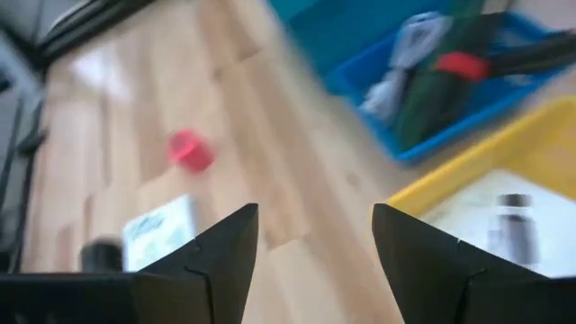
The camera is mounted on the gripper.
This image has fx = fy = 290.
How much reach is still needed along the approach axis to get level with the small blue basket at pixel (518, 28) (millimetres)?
167 mm or so.
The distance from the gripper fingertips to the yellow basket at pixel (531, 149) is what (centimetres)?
The fingertips are 22.7 cm from the yellow basket at pixel (531, 149).
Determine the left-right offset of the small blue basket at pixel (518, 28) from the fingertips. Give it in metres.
About 0.178 m to the right, I think.
